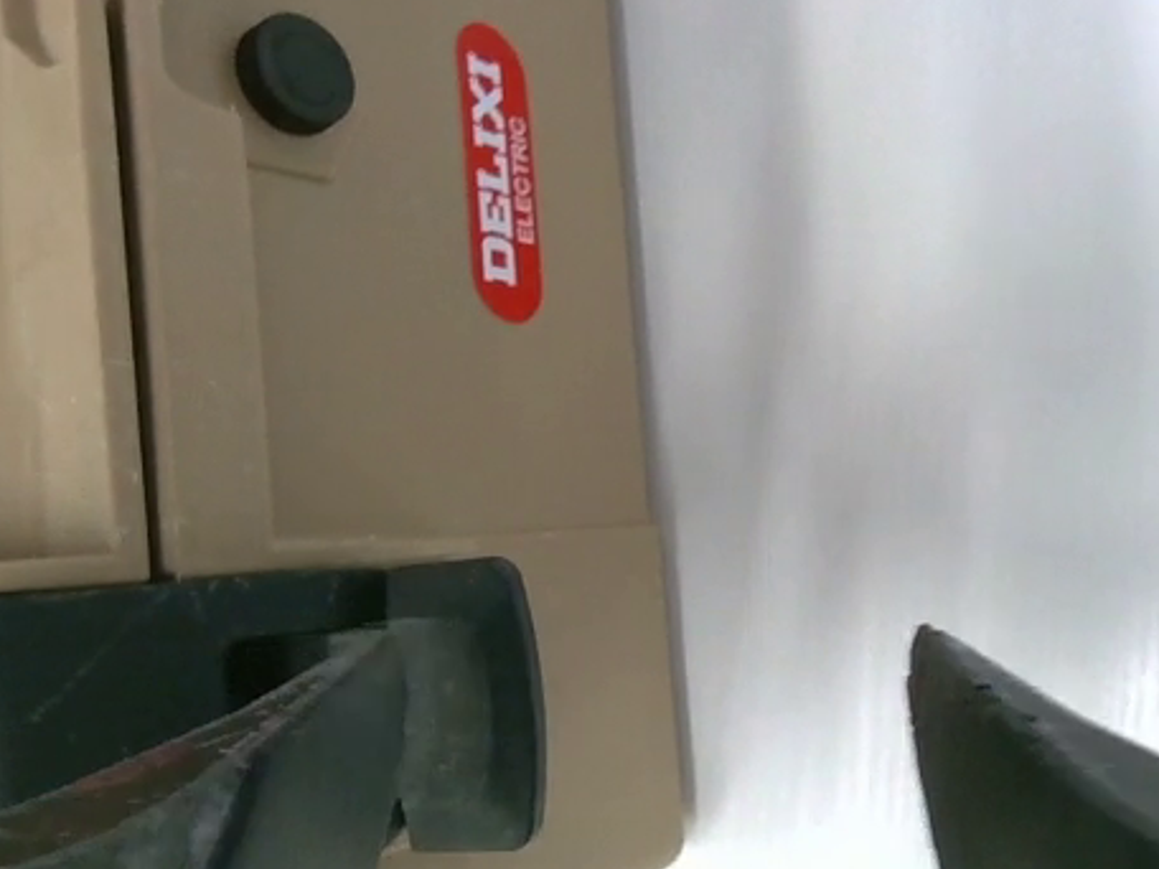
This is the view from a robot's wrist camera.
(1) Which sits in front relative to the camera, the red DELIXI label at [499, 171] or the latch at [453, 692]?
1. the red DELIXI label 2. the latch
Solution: 2
